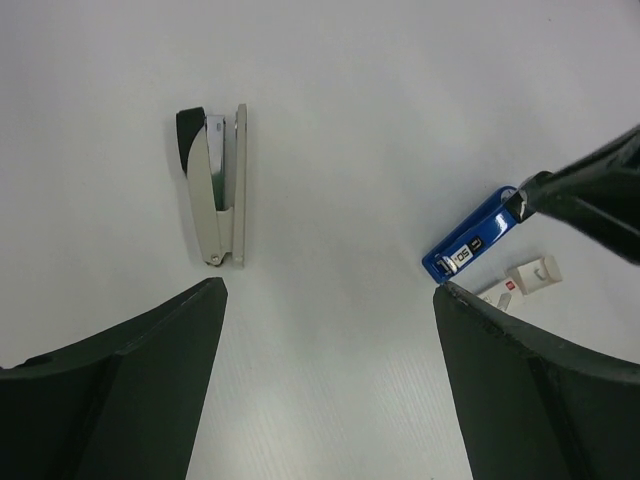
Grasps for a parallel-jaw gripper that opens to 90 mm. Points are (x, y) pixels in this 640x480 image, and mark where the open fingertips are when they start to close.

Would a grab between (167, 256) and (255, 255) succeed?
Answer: No

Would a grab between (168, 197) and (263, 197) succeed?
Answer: Yes

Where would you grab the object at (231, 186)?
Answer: [[171, 185], [255, 189]]

